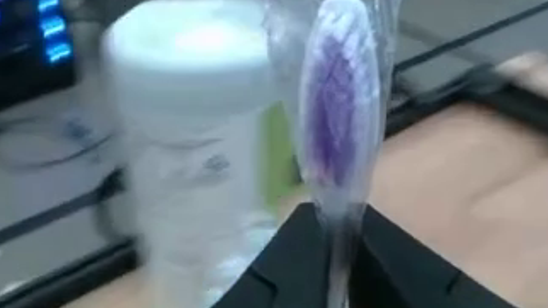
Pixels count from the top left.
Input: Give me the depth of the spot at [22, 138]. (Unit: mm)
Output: The camera is 2102 mm from the spot at [22, 138].
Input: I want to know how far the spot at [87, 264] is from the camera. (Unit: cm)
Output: 42.8 cm from the camera.
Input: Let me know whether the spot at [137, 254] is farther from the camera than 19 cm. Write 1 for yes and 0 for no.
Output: 1
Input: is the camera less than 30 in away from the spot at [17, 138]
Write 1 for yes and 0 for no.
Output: 0
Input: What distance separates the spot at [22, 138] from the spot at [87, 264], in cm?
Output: About 186.6 cm.
